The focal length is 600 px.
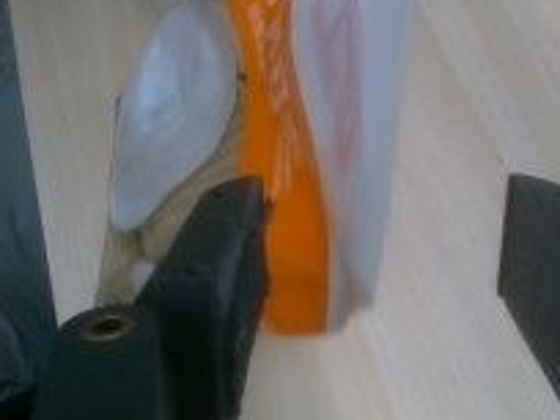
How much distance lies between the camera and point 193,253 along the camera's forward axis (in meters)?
0.077

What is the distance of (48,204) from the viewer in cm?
26.2

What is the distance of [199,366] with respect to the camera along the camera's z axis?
0.234 ft

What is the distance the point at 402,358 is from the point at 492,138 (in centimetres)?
10.2

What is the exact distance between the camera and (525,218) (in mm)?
87

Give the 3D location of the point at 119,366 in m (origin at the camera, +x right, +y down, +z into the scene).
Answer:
(-0.016, 0.015, 0.062)

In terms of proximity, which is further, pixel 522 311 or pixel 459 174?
pixel 459 174

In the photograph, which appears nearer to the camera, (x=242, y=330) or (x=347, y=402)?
(x=242, y=330)

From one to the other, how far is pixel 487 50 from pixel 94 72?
0.185 metres

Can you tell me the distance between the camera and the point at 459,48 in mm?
270

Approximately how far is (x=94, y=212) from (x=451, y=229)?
148 mm

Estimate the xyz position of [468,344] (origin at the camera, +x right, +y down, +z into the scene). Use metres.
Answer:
(0.070, 0.050, 0.219)

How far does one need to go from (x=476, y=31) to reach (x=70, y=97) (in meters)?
0.193

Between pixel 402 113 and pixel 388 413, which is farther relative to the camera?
pixel 402 113

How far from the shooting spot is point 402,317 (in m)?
0.226

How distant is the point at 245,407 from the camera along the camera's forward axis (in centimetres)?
22.0

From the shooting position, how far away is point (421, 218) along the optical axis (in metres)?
0.240

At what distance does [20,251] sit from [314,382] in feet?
0.576

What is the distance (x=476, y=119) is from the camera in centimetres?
25.5

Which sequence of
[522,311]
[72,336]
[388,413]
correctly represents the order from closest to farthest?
1. [72,336]
2. [522,311]
3. [388,413]

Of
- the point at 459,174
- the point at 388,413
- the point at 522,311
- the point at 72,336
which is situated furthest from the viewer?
the point at 459,174

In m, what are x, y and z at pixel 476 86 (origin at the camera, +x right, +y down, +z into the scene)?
(0.089, -0.056, 0.261)

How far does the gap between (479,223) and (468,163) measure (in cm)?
2.8
